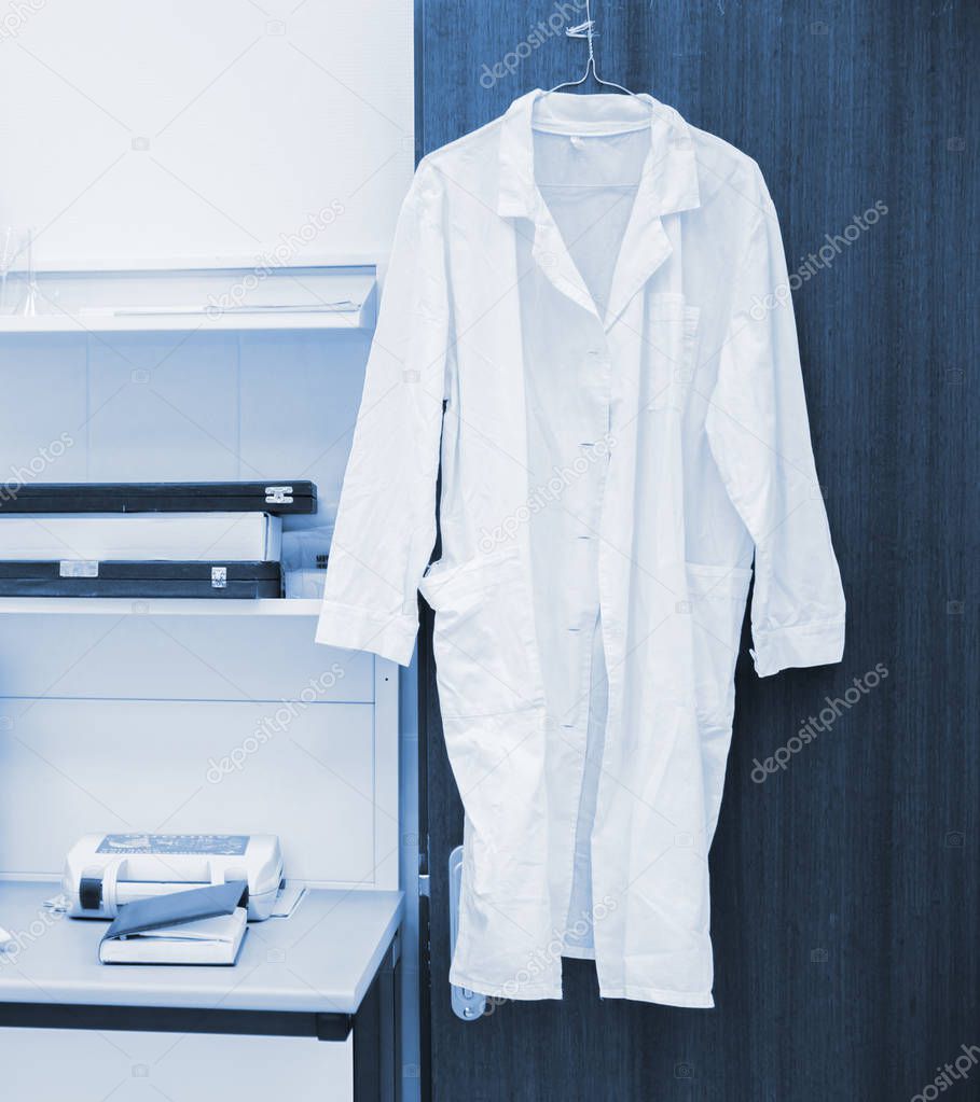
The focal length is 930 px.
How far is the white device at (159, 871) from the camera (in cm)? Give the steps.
Edges: (63, 875), (284, 878)
True size: about 37.1 cm
Apparent size = sqrt((284 - 63)^2 + (878 - 875)^2) = 221 px
Depth = focal length * true size / apparent size = 930 * 37.1 / 221 = 156.1 cm
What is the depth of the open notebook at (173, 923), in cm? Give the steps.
Edges: (107, 929), (247, 929)
True size: about 21.1 cm
Apparent size = 247 - 107 = 140 px
Depth = focal length * true size / apparent size = 930 * 21.1 / 140 = 140.2 cm
